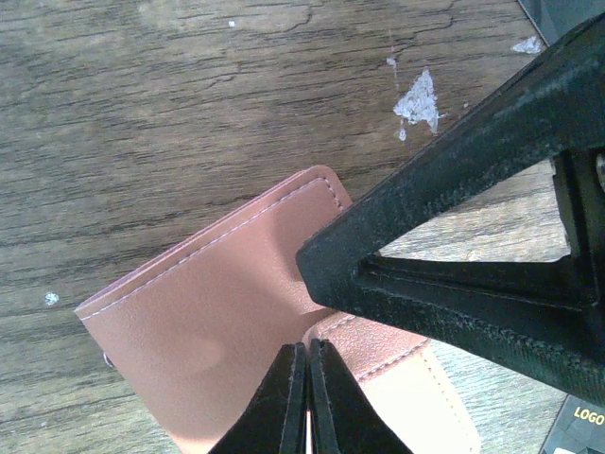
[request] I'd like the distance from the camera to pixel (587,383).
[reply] Approximately 2.4 in
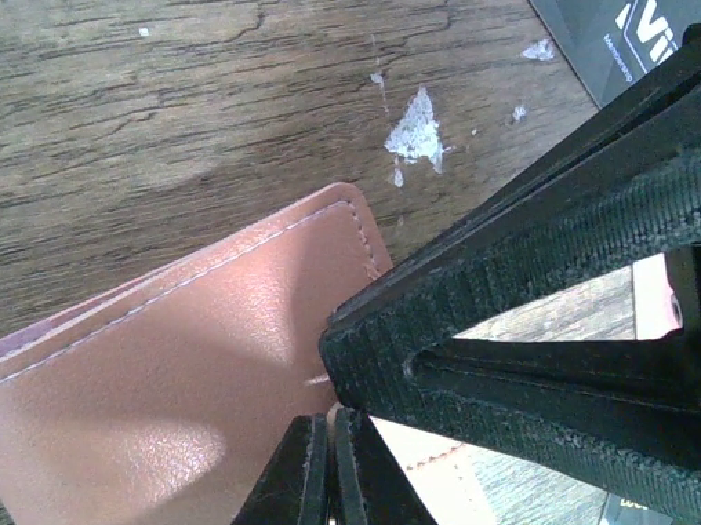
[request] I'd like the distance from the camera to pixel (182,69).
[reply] Approximately 3.8 in
